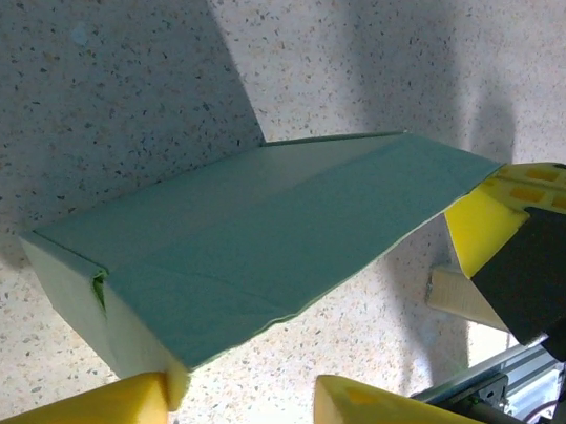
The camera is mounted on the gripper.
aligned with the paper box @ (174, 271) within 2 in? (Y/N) Y
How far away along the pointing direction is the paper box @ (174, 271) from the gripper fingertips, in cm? 2.5 cm
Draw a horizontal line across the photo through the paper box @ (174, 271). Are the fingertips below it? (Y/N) Y
